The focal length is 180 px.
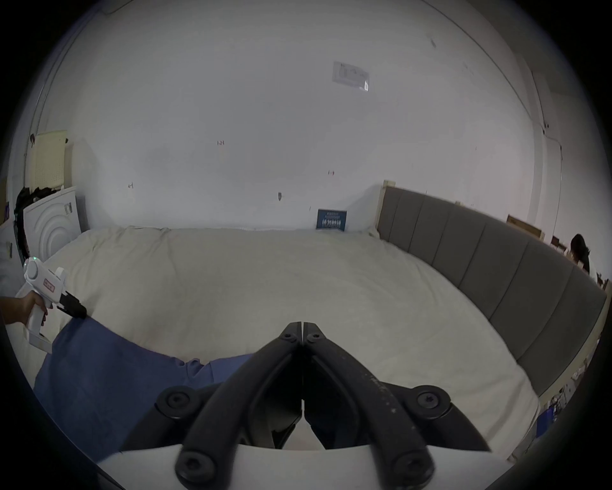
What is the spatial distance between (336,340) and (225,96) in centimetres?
115.4

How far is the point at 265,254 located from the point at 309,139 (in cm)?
65.0

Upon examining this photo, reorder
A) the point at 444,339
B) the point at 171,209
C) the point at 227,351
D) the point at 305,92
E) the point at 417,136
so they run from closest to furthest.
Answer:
the point at 227,351
the point at 444,339
the point at 305,92
the point at 171,209
the point at 417,136

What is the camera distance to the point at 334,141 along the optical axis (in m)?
0.884

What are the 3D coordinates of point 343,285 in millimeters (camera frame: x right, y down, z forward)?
(111, 117, 518)

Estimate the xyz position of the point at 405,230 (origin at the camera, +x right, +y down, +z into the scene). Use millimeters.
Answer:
(459, -71, 754)

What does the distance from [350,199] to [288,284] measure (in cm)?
72.0

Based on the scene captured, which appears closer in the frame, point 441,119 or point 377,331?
point 377,331

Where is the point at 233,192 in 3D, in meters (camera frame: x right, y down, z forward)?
(-0.391, -0.286, 0.901)

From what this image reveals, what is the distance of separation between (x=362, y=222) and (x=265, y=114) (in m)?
0.844

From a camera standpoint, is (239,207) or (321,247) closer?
(321,247)

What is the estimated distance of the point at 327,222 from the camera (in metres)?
1.060

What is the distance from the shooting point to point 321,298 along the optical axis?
1.507 feet

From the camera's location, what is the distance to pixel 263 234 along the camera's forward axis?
857mm

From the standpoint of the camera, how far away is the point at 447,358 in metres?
0.262

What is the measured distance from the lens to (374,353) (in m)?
0.303

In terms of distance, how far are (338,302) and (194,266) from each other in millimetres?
462

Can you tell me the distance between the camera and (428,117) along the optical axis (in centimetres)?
87.0

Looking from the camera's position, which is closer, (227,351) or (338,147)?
(227,351)

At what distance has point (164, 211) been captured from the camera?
849 mm

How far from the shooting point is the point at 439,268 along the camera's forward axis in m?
0.539

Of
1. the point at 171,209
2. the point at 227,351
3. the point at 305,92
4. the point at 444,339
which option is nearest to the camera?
the point at 227,351

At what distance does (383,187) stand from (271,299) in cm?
88.9
